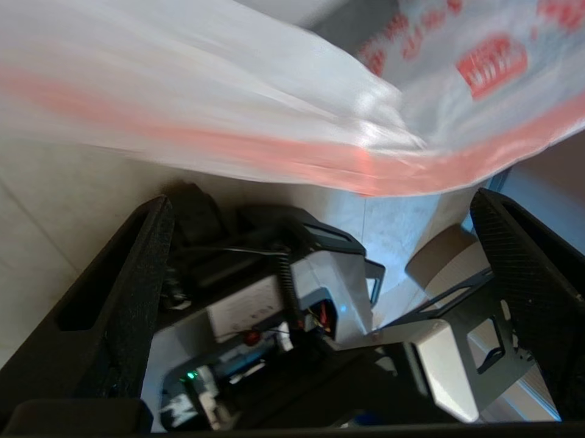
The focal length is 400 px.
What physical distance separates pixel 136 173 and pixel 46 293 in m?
0.252

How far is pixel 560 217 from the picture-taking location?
1.157 m

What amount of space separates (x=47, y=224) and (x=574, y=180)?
1239 mm

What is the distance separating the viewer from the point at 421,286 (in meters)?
1.303

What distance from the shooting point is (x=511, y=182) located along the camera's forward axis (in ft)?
4.132

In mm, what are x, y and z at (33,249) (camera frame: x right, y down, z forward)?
(-375, 44, 566)

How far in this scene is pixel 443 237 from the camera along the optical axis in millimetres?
1323

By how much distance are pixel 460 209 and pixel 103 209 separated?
109.1 centimetres

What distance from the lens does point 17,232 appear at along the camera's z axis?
54.1 cm

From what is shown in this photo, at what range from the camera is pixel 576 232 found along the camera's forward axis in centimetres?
113.4

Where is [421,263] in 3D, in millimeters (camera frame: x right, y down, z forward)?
(429, 149, 1312)

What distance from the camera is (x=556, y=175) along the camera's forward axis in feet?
3.665

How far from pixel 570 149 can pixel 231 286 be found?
3.378 ft

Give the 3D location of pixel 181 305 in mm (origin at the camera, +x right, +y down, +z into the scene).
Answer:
(-135, 105, 477)

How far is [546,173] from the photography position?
114.4cm

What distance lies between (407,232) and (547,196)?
42.3cm

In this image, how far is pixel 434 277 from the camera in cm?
128.4

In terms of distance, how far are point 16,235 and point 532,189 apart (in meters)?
1.298
